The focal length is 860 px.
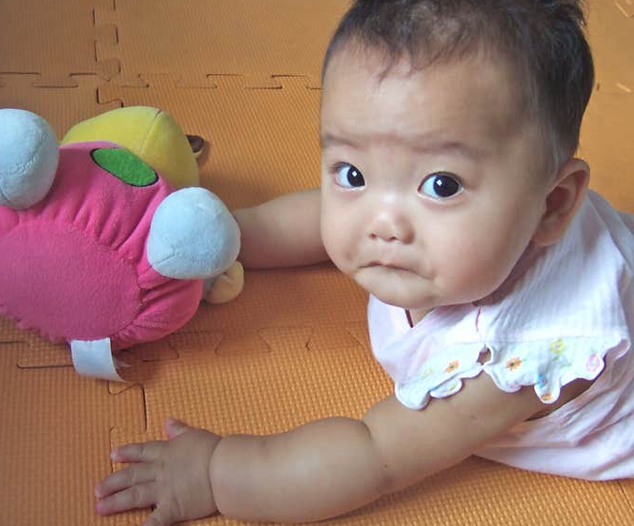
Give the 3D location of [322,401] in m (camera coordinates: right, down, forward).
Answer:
(0.01, 0.15, 0.93)

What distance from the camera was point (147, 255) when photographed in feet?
2.79

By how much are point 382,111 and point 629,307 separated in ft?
1.11

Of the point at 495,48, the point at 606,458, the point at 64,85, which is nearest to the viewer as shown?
the point at 495,48

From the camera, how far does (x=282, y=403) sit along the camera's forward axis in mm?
927

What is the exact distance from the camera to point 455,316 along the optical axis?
0.79 m

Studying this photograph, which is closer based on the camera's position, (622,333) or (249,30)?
(622,333)

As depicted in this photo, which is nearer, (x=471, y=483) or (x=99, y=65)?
(x=471, y=483)

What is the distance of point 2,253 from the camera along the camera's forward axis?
853 millimetres

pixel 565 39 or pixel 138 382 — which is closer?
pixel 565 39

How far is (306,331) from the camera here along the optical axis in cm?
101

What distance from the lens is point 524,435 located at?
849 mm

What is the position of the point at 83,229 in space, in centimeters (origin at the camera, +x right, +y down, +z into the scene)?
(-23, -3, 84)

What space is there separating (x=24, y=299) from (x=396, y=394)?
388 mm

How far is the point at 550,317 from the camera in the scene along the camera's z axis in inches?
29.9

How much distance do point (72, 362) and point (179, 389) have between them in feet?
0.39

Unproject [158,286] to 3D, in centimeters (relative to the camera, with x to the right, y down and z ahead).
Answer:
(-16, 2, 88)

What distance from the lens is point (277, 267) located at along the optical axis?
1.07 m

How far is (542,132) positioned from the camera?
26.7 inches

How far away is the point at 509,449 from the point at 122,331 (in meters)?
0.42

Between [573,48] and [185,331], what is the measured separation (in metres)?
0.53

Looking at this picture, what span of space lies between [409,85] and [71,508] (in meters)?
0.50

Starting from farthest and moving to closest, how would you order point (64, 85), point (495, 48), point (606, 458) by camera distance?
point (64, 85), point (606, 458), point (495, 48)
